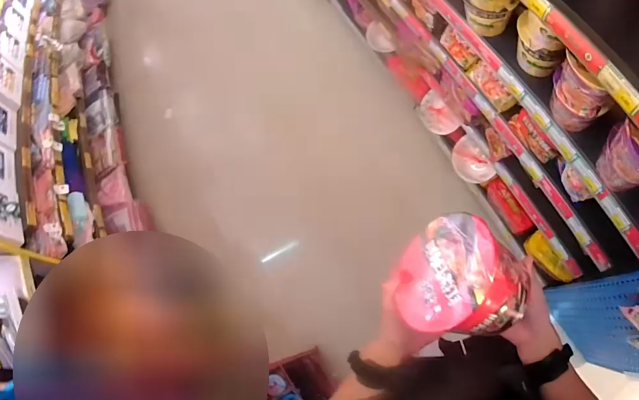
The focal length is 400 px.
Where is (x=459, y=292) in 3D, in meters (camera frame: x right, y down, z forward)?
(0.132, 0.095, 0.365)

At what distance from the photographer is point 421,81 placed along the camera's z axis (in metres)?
1.33

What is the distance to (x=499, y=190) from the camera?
4.103ft

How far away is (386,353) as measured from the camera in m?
0.45

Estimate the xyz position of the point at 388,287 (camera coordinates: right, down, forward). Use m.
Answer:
(0.076, 0.101, 0.440)

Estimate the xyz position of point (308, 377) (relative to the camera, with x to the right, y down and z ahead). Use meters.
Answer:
(-0.060, 0.608, 1.258)

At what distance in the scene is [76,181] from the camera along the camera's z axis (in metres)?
1.55

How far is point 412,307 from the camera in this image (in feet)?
1.33

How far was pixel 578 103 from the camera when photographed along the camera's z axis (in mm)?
590

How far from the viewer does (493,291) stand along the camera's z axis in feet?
1.13

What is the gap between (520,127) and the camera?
35.65 inches

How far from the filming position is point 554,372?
41.4cm
